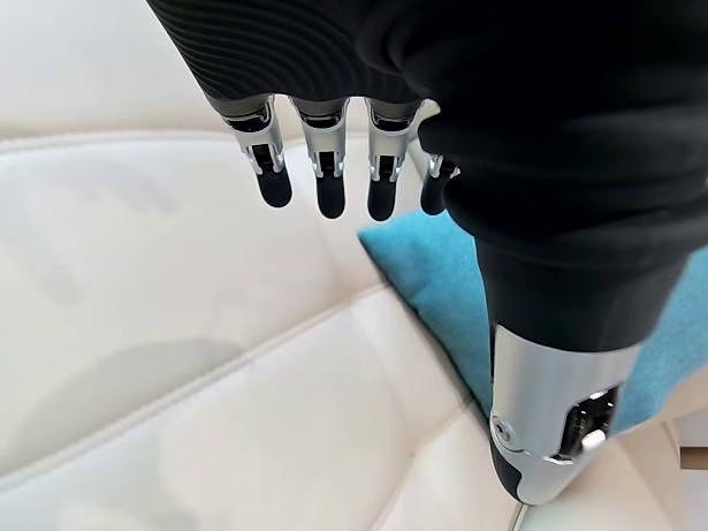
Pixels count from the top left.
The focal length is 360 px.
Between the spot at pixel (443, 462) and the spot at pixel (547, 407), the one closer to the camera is the spot at pixel (547, 407).
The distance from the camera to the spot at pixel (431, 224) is 43.3 cm.
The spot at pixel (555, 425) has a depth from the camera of 6.9 cm.
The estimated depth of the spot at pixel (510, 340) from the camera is 6.8 cm.
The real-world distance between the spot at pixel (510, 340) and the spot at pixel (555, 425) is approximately 2.0 cm.
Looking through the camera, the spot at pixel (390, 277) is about 43.8 cm away.
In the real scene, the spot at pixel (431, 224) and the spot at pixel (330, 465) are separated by 28.1 cm, point to point.
